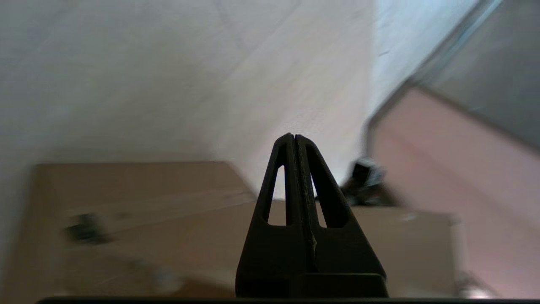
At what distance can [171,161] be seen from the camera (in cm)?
42.8

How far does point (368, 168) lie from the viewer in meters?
0.50

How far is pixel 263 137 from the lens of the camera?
0.60 m
